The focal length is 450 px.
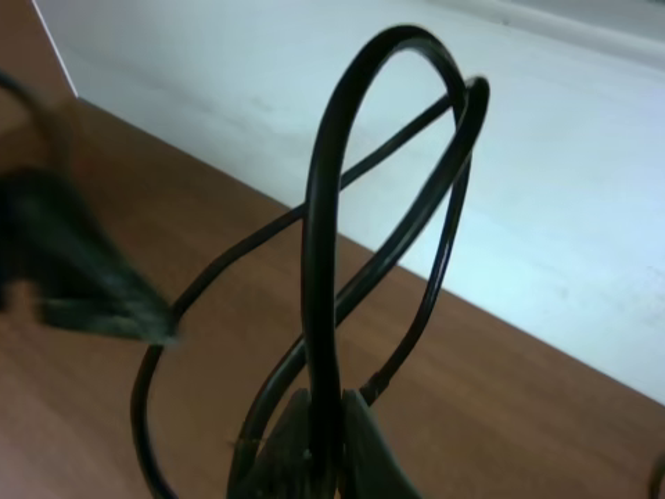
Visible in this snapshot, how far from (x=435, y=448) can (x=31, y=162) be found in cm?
80.4

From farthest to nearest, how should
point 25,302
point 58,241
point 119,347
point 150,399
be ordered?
point 25,302 → point 119,347 → point 150,399 → point 58,241

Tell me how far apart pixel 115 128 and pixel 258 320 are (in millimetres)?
530

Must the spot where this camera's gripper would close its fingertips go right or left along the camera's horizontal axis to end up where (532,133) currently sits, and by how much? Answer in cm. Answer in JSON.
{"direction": "right", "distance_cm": 19.4}

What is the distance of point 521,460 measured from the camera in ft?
1.646

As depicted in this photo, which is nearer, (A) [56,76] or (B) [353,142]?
(B) [353,142]

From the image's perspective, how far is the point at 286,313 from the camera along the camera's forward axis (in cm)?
61.2

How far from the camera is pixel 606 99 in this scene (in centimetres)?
37.8

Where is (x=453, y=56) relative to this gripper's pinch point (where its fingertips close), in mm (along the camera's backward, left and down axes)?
(-333, -116, -219)

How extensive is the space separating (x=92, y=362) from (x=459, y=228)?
1.595ft

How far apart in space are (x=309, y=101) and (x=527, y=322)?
0.406 m

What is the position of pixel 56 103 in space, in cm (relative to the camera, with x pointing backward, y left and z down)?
(-90.4, 56.3, -29.8)

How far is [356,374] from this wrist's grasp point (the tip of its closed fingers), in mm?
481

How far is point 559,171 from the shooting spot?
44.1 cm

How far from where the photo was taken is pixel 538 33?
1.239 feet

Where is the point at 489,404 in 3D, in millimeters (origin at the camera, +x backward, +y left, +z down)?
(-543, -190, 187)

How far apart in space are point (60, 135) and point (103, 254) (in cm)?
84.4

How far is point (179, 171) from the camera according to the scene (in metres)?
0.792

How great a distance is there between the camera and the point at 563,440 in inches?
20.42

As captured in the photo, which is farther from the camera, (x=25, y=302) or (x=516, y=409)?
(x=25, y=302)

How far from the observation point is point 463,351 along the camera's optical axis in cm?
58.8

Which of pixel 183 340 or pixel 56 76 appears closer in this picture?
pixel 183 340

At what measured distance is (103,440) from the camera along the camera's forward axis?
496mm

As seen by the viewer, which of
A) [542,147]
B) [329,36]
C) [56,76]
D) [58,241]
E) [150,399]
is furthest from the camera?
[56,76]

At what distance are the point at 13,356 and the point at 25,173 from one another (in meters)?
0.512

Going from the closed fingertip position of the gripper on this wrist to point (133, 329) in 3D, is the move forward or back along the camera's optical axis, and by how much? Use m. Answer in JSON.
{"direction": "forward", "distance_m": 0.068}

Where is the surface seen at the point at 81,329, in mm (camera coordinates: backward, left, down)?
(-174, 98, 31)
